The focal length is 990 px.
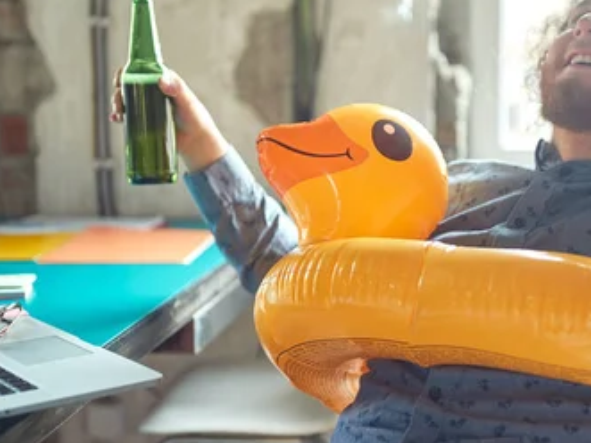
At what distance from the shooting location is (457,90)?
7.43ft

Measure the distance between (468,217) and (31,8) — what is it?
1.41 metres

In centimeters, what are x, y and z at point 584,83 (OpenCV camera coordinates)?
(41, -20, 138)

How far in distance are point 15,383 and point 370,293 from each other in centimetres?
41

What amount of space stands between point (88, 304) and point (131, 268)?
0.28 meters

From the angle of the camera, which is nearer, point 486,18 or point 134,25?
point 134,25

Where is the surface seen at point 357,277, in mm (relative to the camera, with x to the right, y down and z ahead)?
(76, 68, 1204)

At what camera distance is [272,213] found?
5.27 feet

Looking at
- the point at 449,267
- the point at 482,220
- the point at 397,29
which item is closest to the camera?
the point at 449,267

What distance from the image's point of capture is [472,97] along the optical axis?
92.2 inches

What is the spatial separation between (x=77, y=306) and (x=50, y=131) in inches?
40.8

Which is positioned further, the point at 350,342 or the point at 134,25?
the point at 134,25

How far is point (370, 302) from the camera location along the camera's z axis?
1190 millimetres

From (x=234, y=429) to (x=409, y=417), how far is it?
59 cm

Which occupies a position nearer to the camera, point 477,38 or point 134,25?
point 134,25

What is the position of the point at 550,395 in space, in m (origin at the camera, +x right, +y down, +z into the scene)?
(0.31, 0.22, 1.20)

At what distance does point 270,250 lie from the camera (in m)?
1.58

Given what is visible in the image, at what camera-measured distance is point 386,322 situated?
46.6 inches

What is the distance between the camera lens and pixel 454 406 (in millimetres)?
1228

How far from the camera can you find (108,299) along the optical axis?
61.2 inches

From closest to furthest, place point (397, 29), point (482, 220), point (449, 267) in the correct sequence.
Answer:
point (449, 267) → point (482, 220) → point (397, 29)

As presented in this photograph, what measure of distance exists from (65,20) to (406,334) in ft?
5.01

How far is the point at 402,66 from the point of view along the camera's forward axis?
224cm
